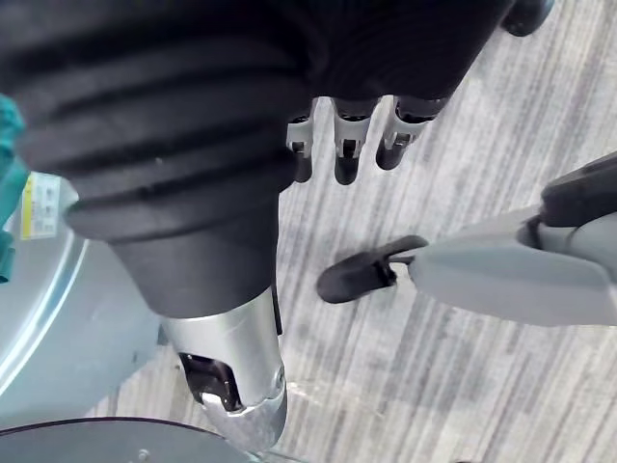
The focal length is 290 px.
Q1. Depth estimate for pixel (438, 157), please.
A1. 0.487 metres.

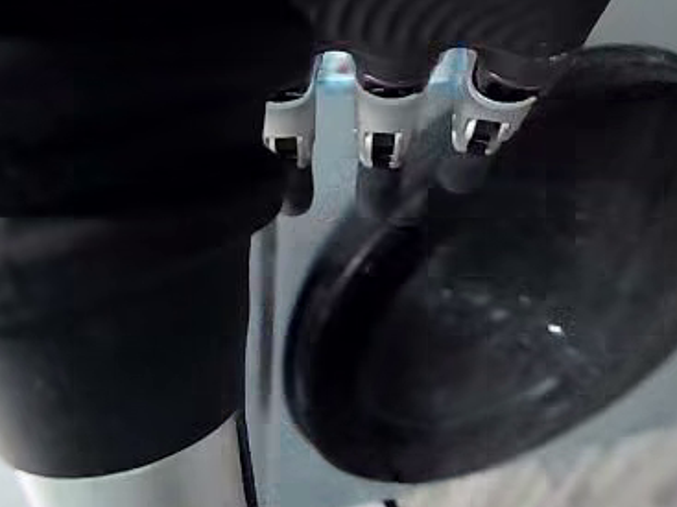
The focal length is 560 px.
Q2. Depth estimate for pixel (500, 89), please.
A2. 0.147 metres.

